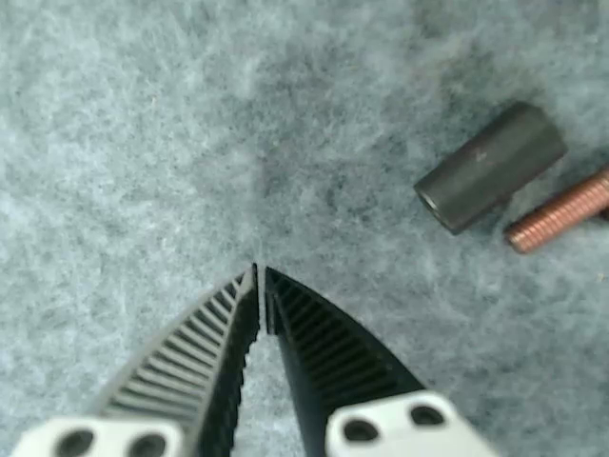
### Please estimate how far the grey carpeted counter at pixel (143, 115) lies from the loose copper bolt at pixel (560, 221).
116 mm

